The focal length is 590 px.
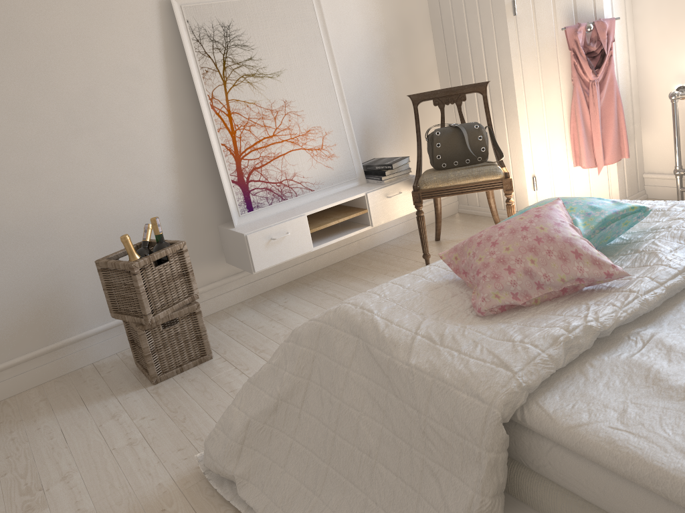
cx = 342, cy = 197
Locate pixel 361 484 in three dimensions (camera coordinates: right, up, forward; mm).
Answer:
(44, -670, 1374)

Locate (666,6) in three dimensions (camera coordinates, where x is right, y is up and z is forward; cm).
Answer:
(178, 105, 325)

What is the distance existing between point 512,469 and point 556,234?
573mm

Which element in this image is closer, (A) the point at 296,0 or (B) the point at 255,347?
(B) the point at 255,347

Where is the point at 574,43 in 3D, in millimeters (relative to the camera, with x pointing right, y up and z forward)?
(1278, 848, 3246)

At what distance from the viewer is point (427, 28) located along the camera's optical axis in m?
3.81

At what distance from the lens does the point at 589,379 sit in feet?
3.71

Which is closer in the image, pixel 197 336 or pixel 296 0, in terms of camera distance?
pixel 197 336

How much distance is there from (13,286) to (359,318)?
182 cm

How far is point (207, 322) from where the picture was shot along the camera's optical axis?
3.01 meters

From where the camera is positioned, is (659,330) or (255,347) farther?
(255,347)

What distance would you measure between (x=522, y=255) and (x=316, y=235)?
1.93m

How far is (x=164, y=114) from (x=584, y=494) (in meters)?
2.46

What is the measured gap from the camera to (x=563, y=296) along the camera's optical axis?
144 cm

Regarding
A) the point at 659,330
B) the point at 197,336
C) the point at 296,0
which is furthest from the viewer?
the point at 296,0

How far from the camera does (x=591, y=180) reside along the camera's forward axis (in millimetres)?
3495

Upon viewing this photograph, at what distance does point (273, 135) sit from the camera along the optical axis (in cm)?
313

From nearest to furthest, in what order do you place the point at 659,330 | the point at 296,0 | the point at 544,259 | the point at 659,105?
the point at 659,330, the point at 544,259, the point at 296,0, the point at 659,105

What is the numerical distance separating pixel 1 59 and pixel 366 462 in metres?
2.22

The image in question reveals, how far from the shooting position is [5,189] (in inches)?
100

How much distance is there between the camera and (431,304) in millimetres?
1532

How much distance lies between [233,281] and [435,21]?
2.07m

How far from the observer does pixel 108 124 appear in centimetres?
276
